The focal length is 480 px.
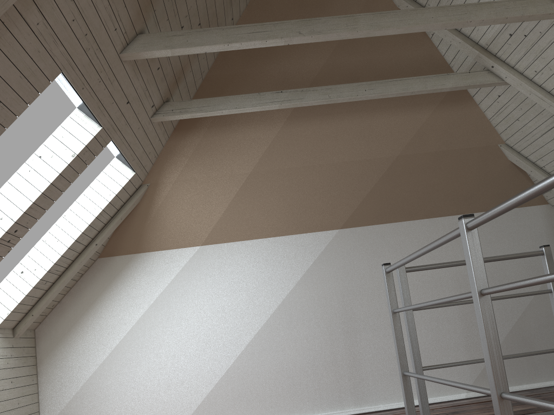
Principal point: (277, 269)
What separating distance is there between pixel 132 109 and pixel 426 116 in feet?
6.13

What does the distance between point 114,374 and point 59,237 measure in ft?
3.29

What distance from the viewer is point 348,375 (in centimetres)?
330

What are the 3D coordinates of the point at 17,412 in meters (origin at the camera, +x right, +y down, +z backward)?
(-1.58, 0.87, -2.90)

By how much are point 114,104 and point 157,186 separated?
36.0 inches

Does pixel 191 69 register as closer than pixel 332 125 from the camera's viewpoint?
Yes

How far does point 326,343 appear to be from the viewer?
10.9 feet

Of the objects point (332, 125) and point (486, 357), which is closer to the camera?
point (486, 357)

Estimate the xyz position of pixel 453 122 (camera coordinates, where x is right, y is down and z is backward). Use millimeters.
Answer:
(1175, -981, -3173)

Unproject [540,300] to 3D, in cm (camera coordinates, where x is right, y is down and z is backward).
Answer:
(190, 22, -343)

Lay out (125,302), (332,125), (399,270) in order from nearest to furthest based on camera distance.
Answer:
(399,270) → (332,125) → (125,302)

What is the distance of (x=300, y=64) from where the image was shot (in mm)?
2903

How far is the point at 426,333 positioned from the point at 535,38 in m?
1.90

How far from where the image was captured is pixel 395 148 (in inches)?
127

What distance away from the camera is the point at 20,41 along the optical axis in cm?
159

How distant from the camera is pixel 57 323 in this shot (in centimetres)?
328

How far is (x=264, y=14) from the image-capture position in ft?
9.04

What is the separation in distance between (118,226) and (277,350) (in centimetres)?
139

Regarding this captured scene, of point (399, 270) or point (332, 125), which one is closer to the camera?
point (399, 270)

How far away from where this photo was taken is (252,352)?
3299mm

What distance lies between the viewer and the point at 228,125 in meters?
3.02

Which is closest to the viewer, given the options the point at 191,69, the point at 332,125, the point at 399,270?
the point at 399,270

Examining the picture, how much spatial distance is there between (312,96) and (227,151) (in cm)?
69
